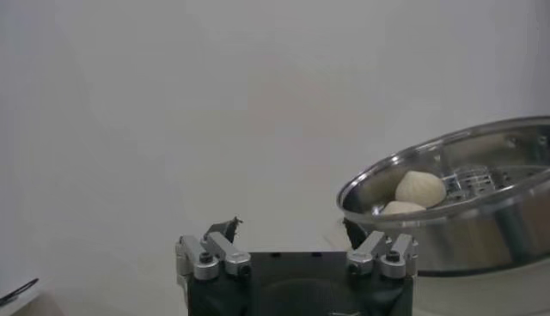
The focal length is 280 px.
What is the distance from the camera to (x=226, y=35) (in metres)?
0.602

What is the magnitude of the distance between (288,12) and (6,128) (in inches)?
24.64

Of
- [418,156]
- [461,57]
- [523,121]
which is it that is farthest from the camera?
[461,57]

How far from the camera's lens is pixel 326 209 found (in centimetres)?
69.1

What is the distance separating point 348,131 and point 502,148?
11.88 inches

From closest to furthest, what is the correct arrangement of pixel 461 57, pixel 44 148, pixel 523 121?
1. pixel 523 121
2. pixel 44 148
3. pixel 461 57

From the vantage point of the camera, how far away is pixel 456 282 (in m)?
0.284

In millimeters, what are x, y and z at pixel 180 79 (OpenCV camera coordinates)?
(-204, -171, 603)

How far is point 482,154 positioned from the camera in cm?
44.6

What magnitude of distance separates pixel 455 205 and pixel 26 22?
2.547 ft

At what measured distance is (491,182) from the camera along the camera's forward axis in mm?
425

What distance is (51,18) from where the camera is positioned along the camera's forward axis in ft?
1.806

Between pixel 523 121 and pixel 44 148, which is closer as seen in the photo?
pixel 523 121

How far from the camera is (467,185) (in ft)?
1.448

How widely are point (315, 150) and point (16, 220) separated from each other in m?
0.657

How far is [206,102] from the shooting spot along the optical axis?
2.023 ft

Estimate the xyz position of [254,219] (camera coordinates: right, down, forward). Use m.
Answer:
(-0.051, 0.142, 0.668)

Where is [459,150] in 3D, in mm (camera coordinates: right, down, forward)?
(303, -14, 464)

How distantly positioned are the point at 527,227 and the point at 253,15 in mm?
577

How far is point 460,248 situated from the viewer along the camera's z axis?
275mm

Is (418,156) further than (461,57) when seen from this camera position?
No

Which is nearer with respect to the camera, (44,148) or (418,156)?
(418,156)

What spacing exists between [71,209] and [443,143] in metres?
0.745
